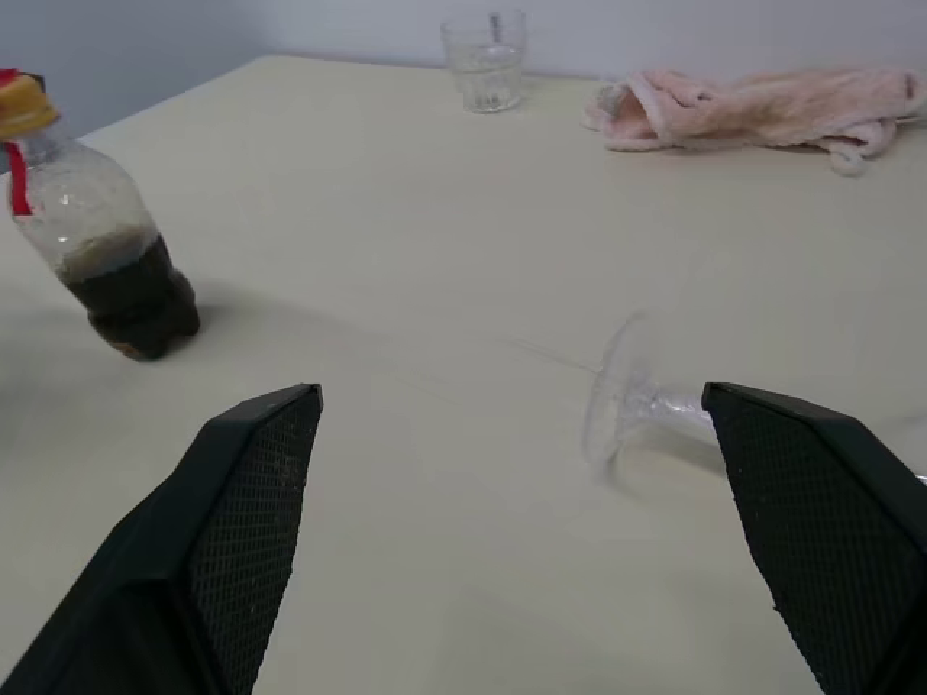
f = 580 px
Input: In photo terms, if a rope tied to the drink is pulled leftwards, does the drink move away from the centre or toward the centre?
A) away from the centre B) toward the centre
Output: A
Input: To drag the yellow cap at x=26, y=112 toward the centre of the photo, which way should it be pulled, left or right?
A) left B) right
Output: B
